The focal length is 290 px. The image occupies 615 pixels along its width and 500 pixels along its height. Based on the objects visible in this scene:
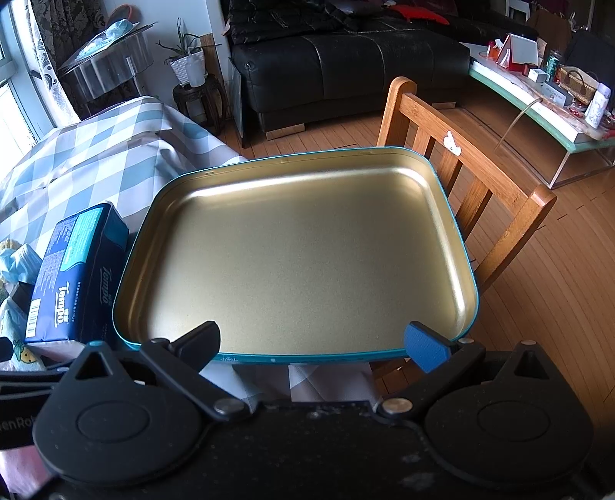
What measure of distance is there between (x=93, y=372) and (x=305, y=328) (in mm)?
168

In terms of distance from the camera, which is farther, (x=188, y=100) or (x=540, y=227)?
(x=188, y=100)

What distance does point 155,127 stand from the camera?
46.1cm

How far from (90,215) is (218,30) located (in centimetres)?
107.5

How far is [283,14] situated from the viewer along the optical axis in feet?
2.773

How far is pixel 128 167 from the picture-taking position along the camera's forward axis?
0.375 meters

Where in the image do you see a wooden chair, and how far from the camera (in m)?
(474, 152), 0.227 m

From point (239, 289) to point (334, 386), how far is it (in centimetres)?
11.5

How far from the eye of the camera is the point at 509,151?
96.8 cm

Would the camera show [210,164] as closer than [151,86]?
Yes

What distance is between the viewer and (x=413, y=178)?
0.933 feet

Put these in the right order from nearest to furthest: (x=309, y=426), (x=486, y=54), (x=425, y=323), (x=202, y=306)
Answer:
(x=309, y=426)
(x=425, y=323)
(x=202, y=306)
(x=486, y=54)

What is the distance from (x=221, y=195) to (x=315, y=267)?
0.146m

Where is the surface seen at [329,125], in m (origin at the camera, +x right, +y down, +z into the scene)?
(0.057, -0.516, 1.074)

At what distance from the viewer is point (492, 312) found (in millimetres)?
602

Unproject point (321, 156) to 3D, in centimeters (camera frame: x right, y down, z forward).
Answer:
(0.6, -10.2, 28.8)

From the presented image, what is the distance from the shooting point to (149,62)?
2.300 feet

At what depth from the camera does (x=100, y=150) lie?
0.425 m

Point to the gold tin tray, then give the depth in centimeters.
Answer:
(127, 300), 22.2 centimeters
